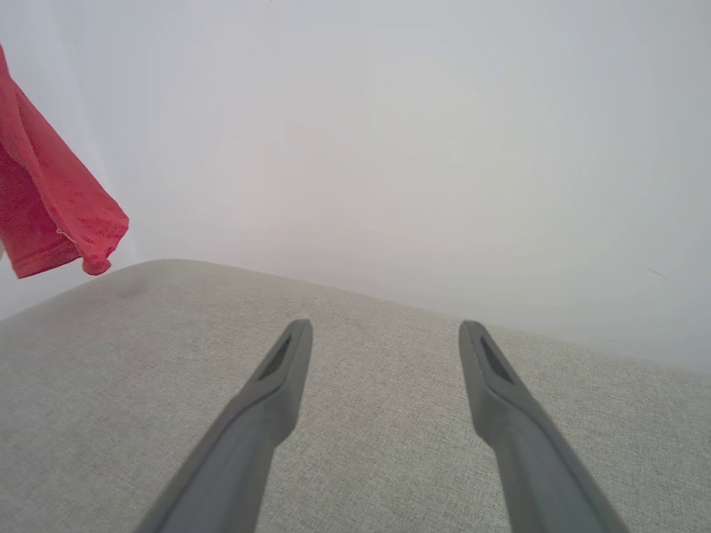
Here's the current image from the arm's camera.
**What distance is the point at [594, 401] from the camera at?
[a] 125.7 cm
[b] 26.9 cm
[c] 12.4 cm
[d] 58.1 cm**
b

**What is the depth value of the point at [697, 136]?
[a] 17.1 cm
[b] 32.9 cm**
b

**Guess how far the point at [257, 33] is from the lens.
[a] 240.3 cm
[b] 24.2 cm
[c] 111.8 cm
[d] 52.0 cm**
d

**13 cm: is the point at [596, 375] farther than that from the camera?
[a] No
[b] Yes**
b

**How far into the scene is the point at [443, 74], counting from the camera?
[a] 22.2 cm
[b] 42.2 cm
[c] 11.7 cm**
b

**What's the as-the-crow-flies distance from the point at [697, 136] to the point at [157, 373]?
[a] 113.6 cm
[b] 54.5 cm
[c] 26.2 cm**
b

